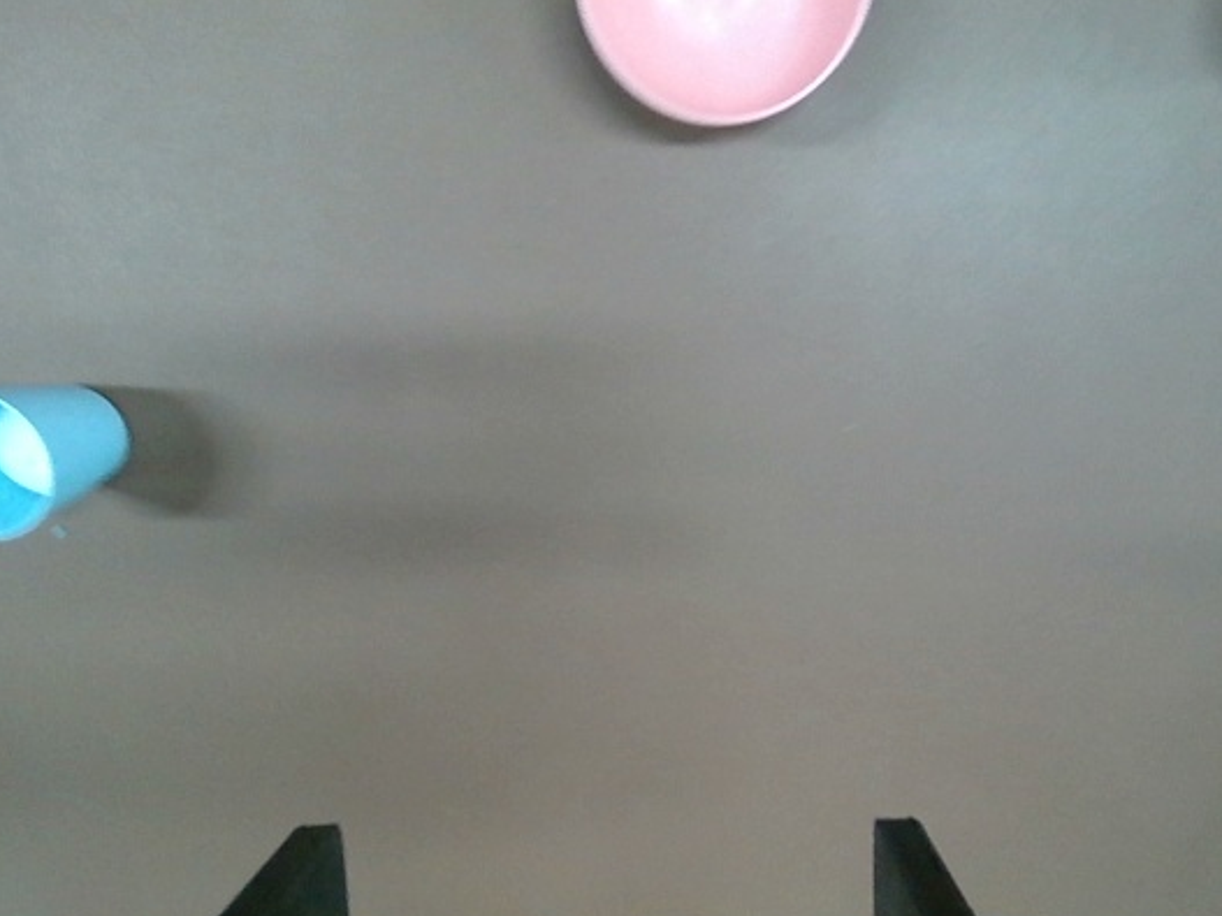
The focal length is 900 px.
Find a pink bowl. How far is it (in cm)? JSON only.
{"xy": [717, 31], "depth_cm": 44.7}
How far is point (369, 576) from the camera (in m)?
0.55
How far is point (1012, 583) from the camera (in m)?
0.54
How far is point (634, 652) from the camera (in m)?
0.56
